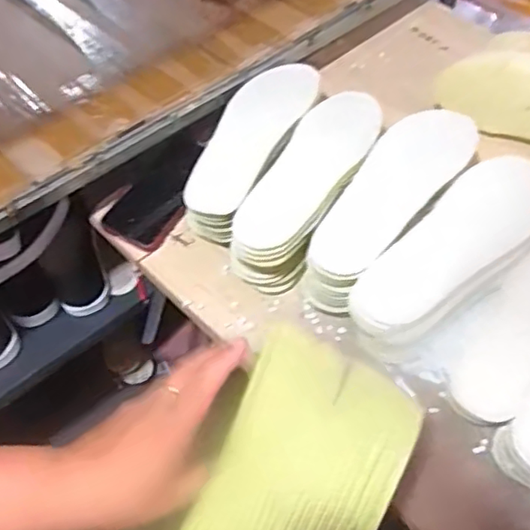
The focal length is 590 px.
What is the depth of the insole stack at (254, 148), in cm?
69.2
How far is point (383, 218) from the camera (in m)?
0.597
